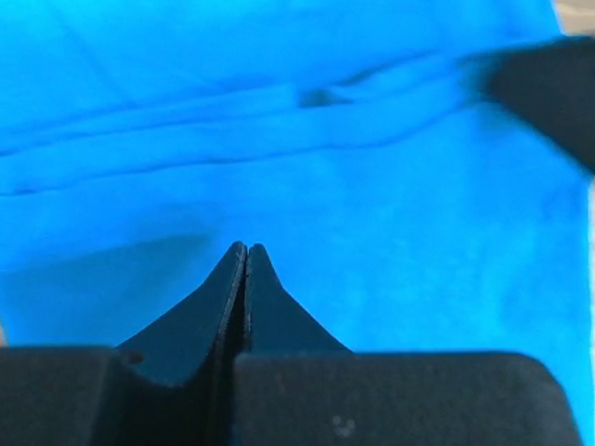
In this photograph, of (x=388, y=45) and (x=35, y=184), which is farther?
(x=388, y=45)

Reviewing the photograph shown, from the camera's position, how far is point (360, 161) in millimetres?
197

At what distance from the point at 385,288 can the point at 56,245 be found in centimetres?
12.0

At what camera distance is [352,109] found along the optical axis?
0.616 ft

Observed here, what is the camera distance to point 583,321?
0.864ft

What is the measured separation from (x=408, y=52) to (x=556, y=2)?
0.092 m

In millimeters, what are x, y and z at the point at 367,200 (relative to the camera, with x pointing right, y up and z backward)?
(25, 8, -201)

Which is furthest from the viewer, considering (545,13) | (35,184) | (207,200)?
(545,13)

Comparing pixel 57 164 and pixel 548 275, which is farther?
pixel 548 275

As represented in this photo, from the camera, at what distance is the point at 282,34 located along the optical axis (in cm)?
17.3

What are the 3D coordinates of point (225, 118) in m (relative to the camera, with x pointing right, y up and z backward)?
(-0.022, 0.033, -0.168)

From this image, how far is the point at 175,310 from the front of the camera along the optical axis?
0.317 feet

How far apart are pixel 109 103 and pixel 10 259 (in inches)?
2.01

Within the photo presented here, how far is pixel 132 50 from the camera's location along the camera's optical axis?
0.151m

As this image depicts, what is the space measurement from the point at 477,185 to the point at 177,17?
13.6 cm

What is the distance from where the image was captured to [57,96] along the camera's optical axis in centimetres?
14.4

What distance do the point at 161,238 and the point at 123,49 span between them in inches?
2.25

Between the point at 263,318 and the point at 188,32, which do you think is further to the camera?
the point at 188,32

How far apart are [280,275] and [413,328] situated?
0.065m

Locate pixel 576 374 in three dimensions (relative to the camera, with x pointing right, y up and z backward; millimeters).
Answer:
(131, -71, -267)

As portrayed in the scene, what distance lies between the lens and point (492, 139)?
22.3 cm

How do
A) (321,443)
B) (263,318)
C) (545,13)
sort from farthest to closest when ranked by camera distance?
1. (545,13)
2. (263,318)
3. (321,443)

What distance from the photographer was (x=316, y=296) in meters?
0.198
